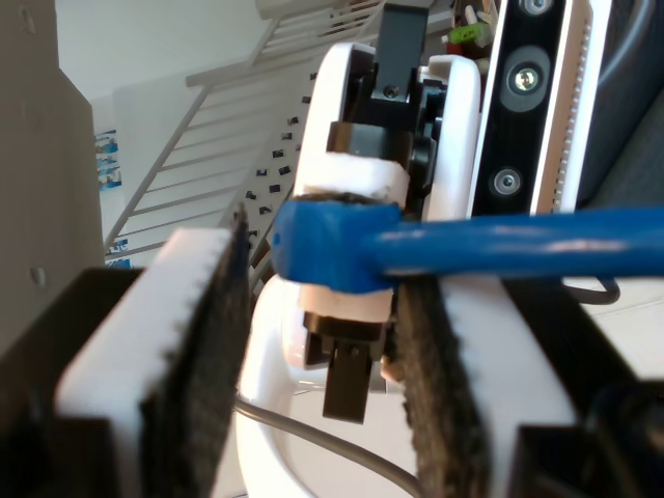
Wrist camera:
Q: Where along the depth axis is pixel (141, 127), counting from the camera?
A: 3.50 metres
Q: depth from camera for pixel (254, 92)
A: 3.48 metres
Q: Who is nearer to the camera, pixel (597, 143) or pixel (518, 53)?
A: pixel (518, 53)
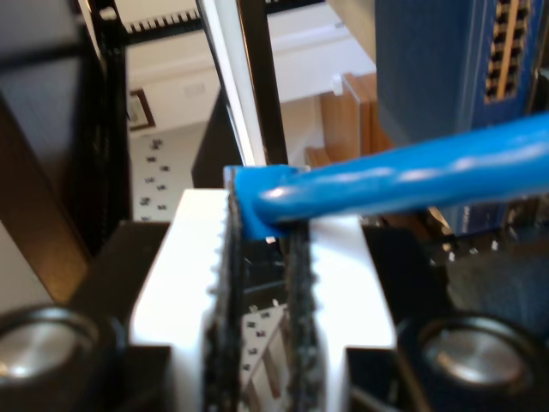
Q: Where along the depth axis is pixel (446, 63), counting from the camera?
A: 0.42 metres
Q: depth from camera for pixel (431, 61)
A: 0.45 metres
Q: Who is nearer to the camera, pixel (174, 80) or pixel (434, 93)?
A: pixel (434, 93)
